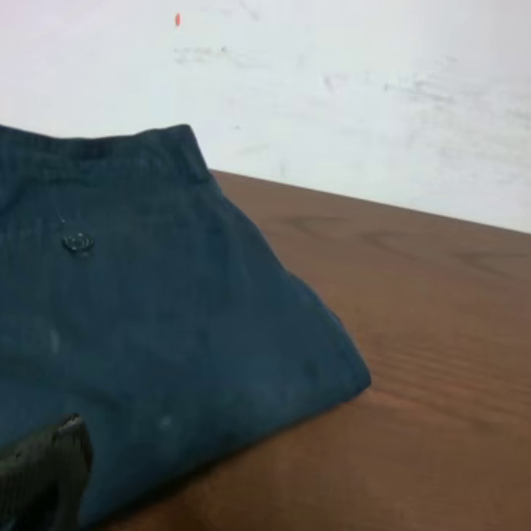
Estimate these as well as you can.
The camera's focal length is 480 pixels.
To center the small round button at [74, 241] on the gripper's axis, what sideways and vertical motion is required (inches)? left by 5.4in; down by 1.3in
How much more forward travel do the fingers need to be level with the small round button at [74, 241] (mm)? roughly 174mm
